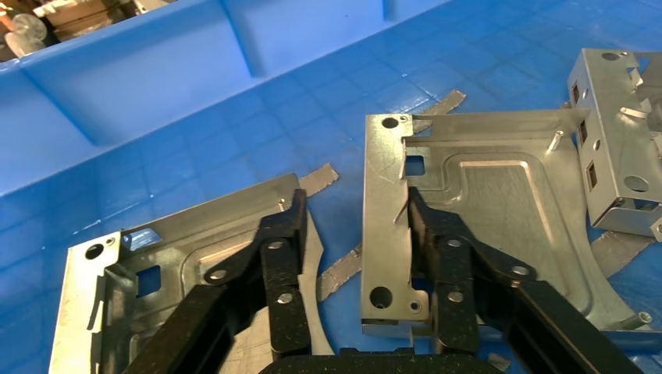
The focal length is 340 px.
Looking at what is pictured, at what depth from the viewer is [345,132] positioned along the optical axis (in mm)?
333

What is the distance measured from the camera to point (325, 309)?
0.770 feet

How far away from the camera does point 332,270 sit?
9.76 inches
